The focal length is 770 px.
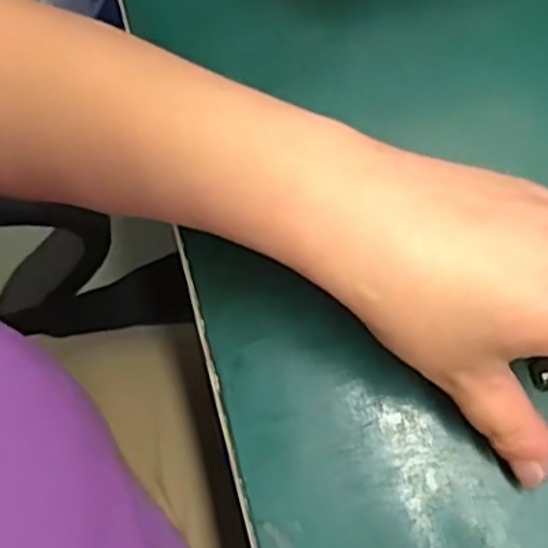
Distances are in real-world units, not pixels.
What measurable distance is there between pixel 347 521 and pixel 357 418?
0.034 metres

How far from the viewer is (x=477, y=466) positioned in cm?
28.4

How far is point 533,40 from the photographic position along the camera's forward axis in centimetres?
33.1

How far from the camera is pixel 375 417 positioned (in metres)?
0.288

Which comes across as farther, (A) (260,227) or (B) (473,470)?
(B) (473,470)

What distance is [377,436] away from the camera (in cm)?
28.6

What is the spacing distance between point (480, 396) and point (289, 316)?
7.9 cm

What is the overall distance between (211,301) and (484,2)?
0.182 meters

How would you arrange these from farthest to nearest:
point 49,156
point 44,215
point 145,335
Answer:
point 145,335 > point 44,215 > point 49,156

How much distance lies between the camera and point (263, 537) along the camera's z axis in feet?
0.921

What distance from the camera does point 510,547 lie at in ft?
0.899

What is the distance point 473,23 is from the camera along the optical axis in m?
0.334

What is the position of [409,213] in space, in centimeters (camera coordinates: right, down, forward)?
(4.1, -1.8, 23.4)

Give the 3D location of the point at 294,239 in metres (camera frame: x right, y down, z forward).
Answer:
(0.006, -0.011, 0.235)

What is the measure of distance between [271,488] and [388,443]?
0.044 m

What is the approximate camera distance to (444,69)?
1.100 ft

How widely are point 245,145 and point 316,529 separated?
136 millimetres

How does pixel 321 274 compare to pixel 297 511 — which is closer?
pixel 321 274

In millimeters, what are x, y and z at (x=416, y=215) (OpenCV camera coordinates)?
(44, -18, 234)

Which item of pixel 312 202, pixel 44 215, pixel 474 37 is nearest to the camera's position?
pixel 312 202

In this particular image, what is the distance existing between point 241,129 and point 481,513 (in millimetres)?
158

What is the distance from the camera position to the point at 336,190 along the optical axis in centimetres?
23.6
